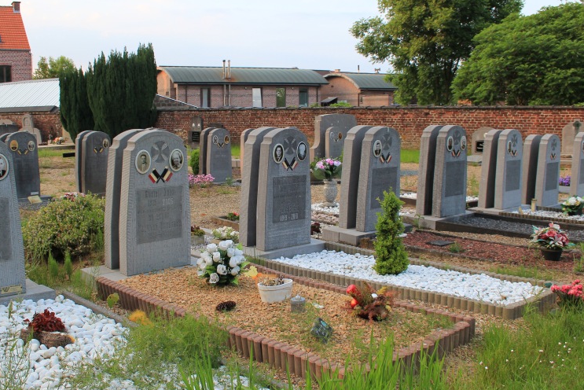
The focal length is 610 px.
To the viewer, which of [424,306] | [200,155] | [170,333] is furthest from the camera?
[200,155]

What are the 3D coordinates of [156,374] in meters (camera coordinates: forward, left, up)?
(3.60, 0.80, -1.06)

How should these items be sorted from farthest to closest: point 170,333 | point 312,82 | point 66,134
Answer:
point 312,82 > point 66,134 > point 170,333

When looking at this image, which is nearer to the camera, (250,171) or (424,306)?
(424,306)

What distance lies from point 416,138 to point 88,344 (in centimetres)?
2006

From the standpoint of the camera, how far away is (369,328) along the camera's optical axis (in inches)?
174

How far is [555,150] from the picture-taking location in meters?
11.2

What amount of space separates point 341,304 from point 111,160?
277 centimetres

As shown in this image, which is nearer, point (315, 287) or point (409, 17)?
point (315, 287)

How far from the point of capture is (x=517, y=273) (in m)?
6.38

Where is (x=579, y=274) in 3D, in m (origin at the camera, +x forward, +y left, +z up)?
(6.46, -2.99, -0.82)

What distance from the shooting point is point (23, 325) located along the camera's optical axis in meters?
4.53

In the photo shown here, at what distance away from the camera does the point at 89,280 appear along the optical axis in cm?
577

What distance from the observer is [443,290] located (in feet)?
18.8

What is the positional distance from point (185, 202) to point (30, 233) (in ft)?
6.59

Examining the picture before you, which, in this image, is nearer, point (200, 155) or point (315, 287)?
point (315, 287)

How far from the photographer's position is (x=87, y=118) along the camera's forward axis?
25.5m

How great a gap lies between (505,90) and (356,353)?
899 inches

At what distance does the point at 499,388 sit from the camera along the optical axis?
3.60 metres

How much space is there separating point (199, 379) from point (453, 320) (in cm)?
223

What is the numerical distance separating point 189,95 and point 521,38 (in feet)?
70.9

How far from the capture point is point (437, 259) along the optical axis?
7245 mm

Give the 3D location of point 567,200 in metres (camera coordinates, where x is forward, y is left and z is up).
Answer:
(10.19, -4.53, -0.09)
